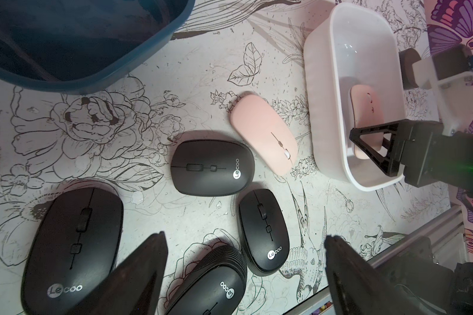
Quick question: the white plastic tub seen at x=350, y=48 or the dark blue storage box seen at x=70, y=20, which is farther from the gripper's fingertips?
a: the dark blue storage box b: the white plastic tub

b: the white plastic tub

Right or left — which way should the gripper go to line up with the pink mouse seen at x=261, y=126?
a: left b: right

b: right

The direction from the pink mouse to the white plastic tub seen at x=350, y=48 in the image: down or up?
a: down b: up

b: up

